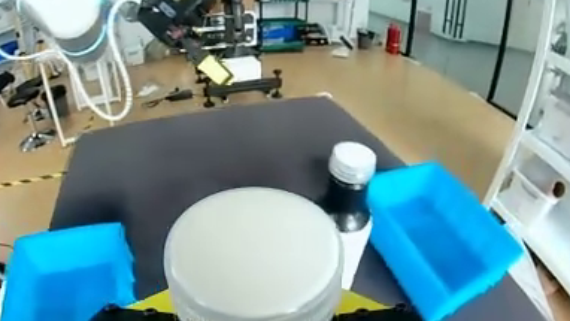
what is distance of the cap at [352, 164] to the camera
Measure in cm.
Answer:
26.5 cm
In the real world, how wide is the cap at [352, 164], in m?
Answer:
0.041 m
